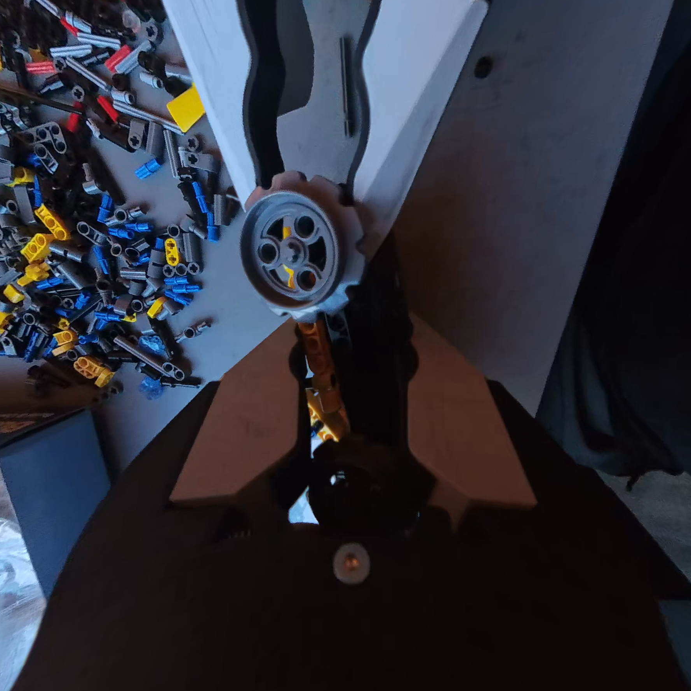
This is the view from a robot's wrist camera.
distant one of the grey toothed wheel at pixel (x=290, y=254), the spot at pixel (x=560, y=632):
grey toothed wheel at pixel (x=290, y=254)
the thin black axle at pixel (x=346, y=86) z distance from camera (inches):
6
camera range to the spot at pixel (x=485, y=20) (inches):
6
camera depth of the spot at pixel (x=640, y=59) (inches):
6
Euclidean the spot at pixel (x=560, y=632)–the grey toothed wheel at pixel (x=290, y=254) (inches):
3
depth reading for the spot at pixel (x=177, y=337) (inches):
8
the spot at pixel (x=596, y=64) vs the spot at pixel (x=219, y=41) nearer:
spot at pixel (x=219, y=41)
